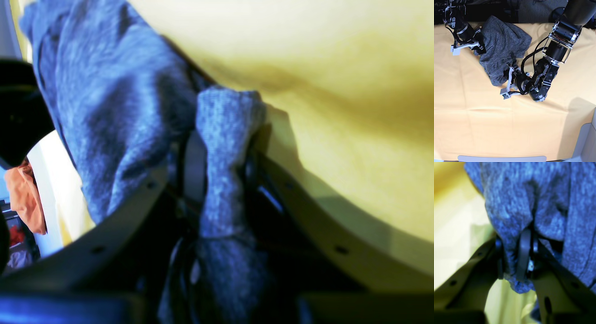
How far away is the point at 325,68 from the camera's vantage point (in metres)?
0.09

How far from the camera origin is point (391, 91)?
0.08 metres

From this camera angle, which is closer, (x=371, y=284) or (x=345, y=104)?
(x=371, y=284)

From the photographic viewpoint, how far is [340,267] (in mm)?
50

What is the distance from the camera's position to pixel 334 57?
0.09 meters

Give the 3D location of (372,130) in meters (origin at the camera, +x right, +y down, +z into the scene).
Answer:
(0.055, -0.011, 0.085)

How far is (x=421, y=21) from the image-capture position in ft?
0.23

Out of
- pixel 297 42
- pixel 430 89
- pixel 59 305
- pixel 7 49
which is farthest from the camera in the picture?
pixel 7 49

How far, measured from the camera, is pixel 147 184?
0.09 metres

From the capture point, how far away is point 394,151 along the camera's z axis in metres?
0.08

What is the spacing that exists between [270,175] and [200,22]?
97 mm

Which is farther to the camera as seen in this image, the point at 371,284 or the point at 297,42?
the point at 297,42

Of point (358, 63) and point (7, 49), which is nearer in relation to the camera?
point (358, 63)

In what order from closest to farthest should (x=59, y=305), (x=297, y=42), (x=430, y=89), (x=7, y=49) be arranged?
1. (x=59, y=305)
2. (x=430, y=89)
3. (x=297, y=42)
4. (x=7, y=49)

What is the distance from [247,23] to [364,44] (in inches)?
2.13

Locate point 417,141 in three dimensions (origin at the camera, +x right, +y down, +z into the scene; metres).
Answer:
(0.065, -0.007, 0.075)

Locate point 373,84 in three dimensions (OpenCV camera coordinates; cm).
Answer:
(5.4, -2.7, 8.2)

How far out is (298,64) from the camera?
0.328ft

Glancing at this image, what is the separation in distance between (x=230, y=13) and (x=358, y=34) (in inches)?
2.49

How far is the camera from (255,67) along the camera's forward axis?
0.12m

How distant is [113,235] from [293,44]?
95 mm
